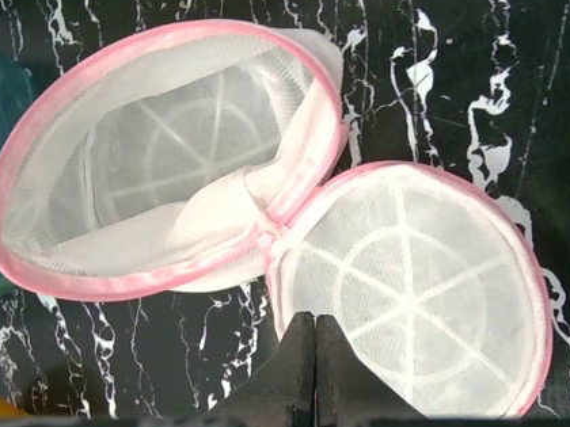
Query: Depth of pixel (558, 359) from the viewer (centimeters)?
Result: 25.9 centimeters
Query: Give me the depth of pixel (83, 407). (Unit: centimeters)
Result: 45.4 centimeters
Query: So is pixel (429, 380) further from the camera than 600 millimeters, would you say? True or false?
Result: False
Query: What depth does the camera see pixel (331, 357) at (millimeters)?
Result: 105 millimeters
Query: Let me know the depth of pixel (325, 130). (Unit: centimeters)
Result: 27.1 centimeters
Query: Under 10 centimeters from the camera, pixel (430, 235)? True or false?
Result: False
